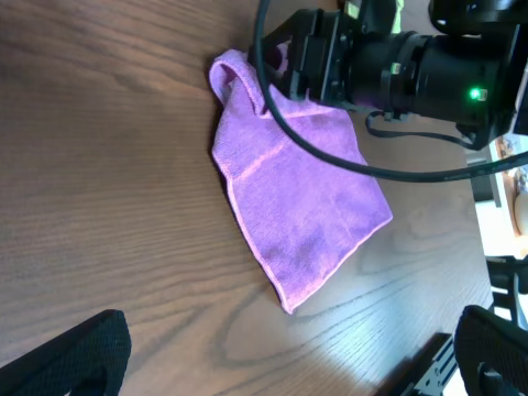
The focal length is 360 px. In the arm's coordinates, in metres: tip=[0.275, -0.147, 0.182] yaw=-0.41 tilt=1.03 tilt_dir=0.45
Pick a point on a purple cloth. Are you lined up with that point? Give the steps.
Purple cloth: at (310, 207)
Spot straight below the gripper: (57, 301)
Error right in the picture ≈ 0.246 m
Error up in the picture ≈ 0.103 m
Picture right, in the arm's axes = (cos(yaw), sin(yaw)) = (cos(-0.41), sin(-0.41)) = (0.917, -0.399)
Picture up, in the arm's axes = (-sin(yaw), cos(yaw)) = (0.399, 0.917)
Move = error right · picture right + error up · picture up = 0.246 · (0.917, -0.399) + 0.103 · (0.399, 0.917) = (0.267, -0.004) m
Goal = tip + move = (0.275, -0.147) + (0.267, -0.004) = (0.542, -0.151) m
Distance to move = √(0.267² + (-0.004)²) = 0.267 m
Lined up (within 0.02 m)? 0.267 ≥ 0.02, so no
